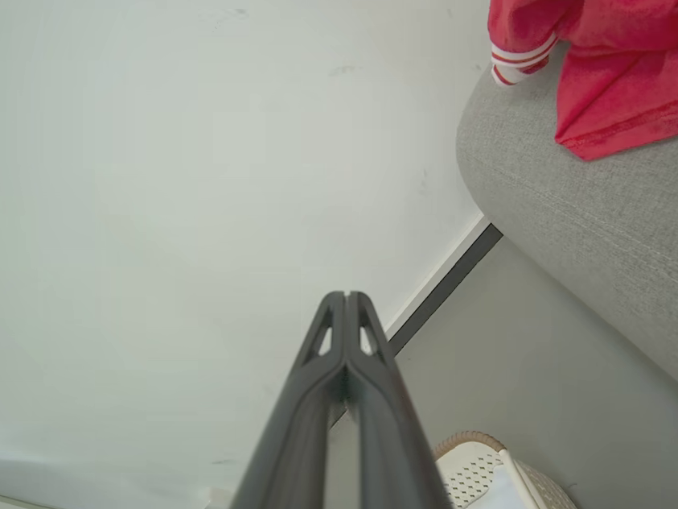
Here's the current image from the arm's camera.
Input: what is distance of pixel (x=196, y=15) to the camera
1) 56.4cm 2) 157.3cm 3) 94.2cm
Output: 1) 56.4cm
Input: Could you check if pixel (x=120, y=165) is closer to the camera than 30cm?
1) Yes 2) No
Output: 2) No
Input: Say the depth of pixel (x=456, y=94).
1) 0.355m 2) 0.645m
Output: 2) 0.645m
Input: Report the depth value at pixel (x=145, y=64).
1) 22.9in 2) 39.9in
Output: 1) 22.9in
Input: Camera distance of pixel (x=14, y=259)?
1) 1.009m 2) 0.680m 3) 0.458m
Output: 2) 0.680m
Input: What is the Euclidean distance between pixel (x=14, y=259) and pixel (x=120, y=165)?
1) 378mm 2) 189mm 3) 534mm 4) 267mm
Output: 4) 267mm
